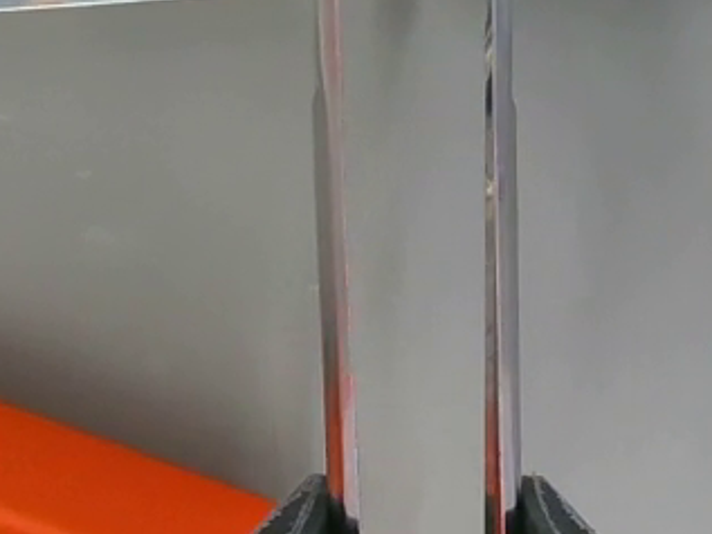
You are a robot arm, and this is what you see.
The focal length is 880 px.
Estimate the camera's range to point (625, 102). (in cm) That's 21.9 centimeters.
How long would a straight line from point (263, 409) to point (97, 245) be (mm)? Straight line: 60 millimeters.
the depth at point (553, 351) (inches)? Roughly 9.2 inches.
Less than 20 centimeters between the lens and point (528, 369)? No
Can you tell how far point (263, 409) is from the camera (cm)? 24.2 centimeters or so.
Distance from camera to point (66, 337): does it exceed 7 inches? Yes
